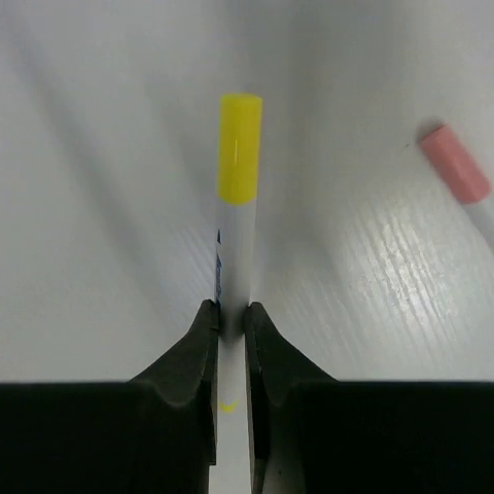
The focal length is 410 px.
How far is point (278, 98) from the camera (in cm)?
16.7
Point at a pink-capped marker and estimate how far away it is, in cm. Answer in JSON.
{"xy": [445, 151], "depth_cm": 15.6}
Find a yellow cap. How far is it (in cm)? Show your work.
Location: (239, 108)
Edge pixels: (237, 204), (241, 94)
Span in the image = √((241 − 237)² + (204 − 94)²) = 110 px
Physical span ≈ 3.1 cm
Depth = focal length × physical span / span in the image = 410 × 3.1 / 110 = 11.6 cm
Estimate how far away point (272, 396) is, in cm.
6.7
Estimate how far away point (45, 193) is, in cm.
20.5
